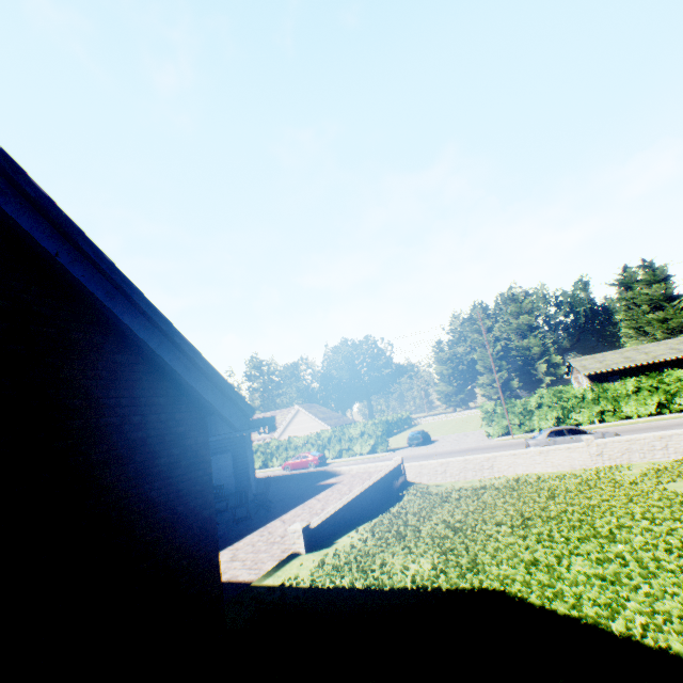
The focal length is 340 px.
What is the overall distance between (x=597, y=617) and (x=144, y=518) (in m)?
5.66

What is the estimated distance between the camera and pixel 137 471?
3.54m

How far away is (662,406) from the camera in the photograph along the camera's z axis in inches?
1156

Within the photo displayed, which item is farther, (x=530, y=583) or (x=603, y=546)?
(x=603, y=546)

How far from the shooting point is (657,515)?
727 centimetres

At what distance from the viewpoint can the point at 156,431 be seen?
384 centimetres

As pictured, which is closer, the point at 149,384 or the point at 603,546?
the point at 149,384

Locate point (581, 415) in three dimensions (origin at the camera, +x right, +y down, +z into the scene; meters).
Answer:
(21.24, 6.58, 30.28)

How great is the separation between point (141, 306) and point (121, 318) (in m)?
0.22

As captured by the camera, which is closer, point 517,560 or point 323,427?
point 517,560

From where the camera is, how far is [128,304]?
334 cm

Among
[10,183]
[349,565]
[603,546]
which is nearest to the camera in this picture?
[10,183]

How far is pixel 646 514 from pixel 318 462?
30575 mm

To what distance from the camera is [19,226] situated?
269cm

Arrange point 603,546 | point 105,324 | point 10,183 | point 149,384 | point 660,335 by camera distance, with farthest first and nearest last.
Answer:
1. point 660,335
2. point 603,546
3. point 149,384
4. point 105,324
5. point 10,183

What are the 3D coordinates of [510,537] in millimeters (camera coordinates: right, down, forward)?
(3657, 4234, 7383)

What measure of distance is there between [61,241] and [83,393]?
1.39 m

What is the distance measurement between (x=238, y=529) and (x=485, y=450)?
21502mm

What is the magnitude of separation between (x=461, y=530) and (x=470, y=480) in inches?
444

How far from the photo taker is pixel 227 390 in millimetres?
4156

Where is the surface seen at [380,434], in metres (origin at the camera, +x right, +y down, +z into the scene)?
(4.28, 10.26, 37.53)

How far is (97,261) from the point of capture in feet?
10.1

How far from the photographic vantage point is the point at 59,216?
9.43 feet
